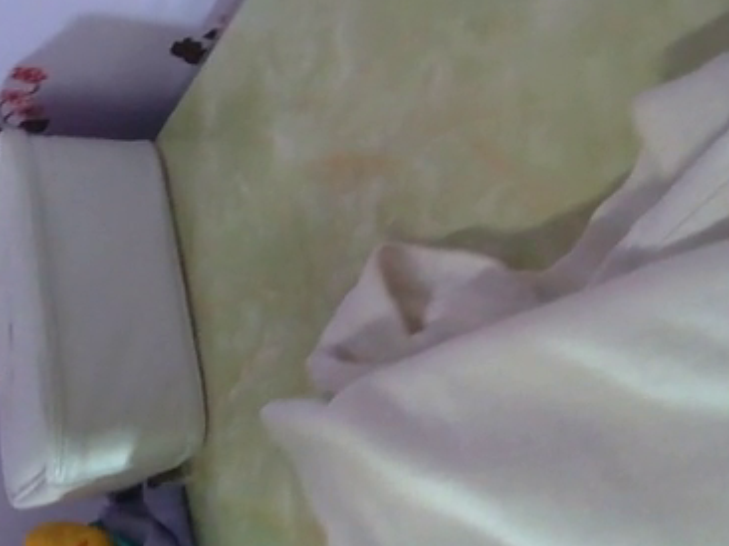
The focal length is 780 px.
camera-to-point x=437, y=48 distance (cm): 26.6
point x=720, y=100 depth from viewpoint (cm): 15.7
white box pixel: x=82, y=325
